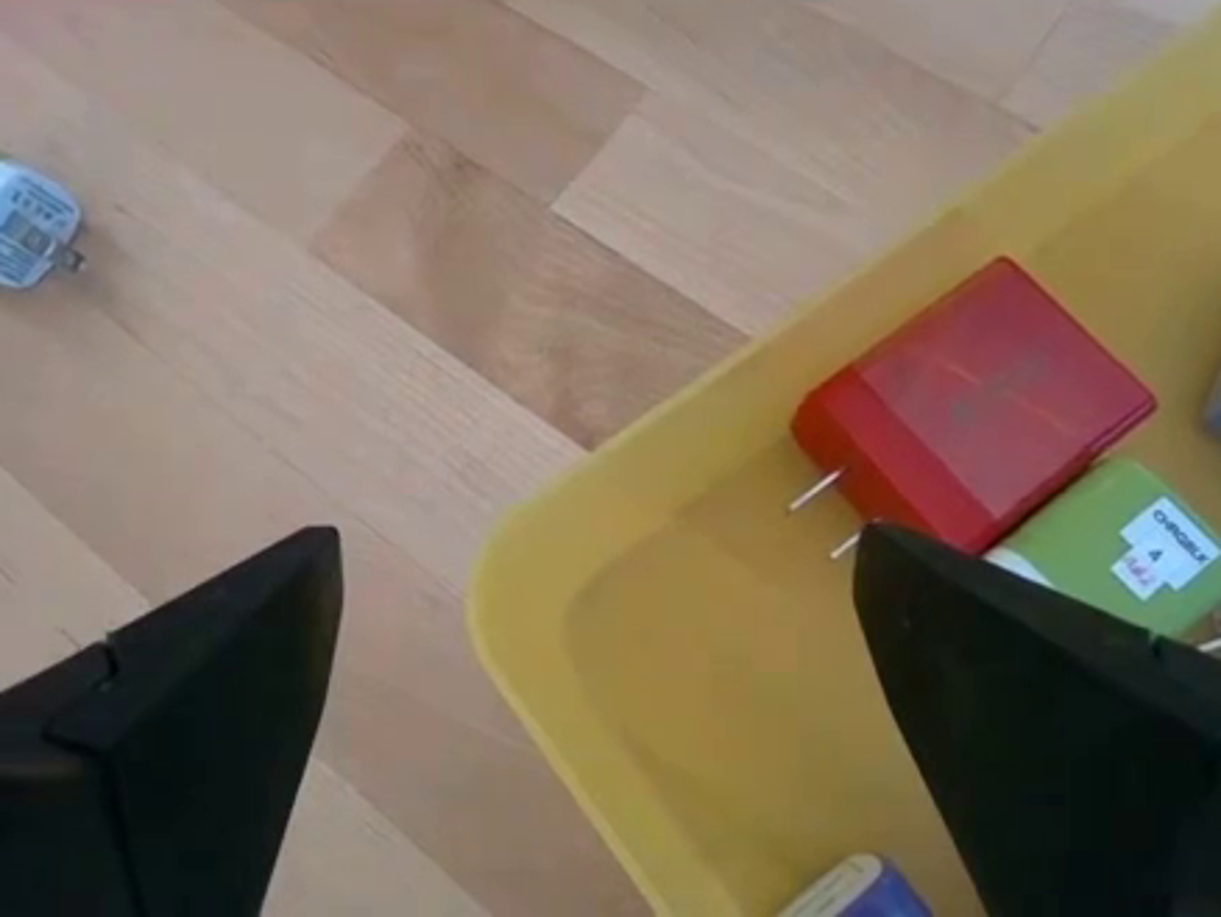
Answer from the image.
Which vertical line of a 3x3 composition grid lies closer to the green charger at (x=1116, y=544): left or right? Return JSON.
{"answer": "right"}
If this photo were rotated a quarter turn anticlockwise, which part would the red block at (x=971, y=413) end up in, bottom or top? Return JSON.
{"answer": "top"}
